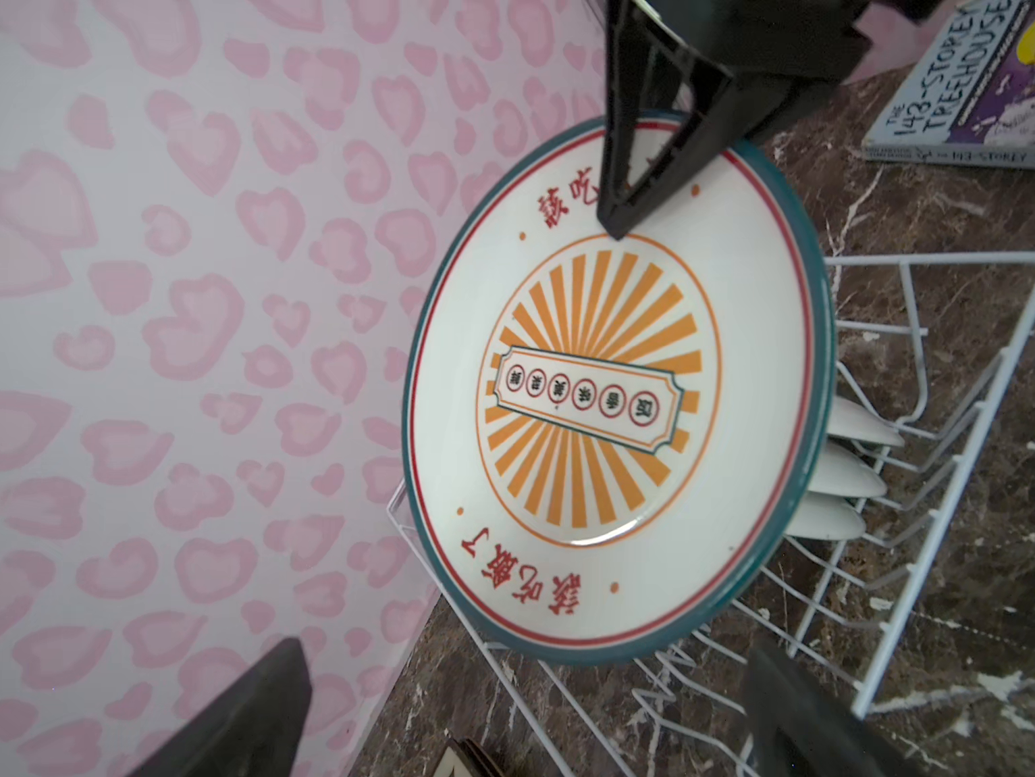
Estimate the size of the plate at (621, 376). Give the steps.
Physical size ≈ 15.5 cm
Edges: (576, 662), (644, 221)
Size in the image = √((644 - 576)² + (662 - 221)²) = 446 px
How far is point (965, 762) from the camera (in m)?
0.23
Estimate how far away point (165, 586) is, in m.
0.46
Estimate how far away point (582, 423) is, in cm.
18.8
